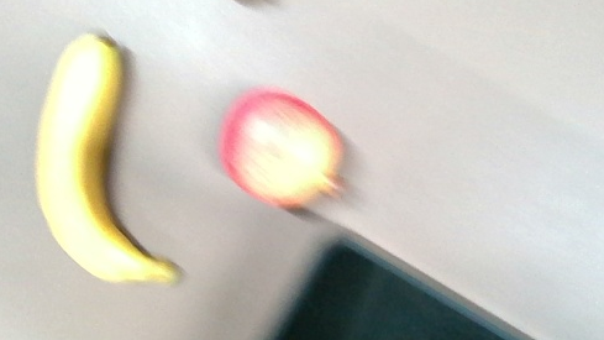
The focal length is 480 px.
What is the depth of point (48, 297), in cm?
40.7
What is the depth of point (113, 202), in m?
0.392
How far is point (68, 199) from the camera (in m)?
0.357
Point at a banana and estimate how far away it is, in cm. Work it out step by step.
Pixel: (79, 110)
Edges: (61, 56), (120, 281)
Apparent span = sqrt((120 - 61)**2 + (281 - 56)**2) = 233 px
True span ~ 18.7 cm
Depth = focal length * true span / apparent span = 480 * 18.7 / 233 = 38.5 cm
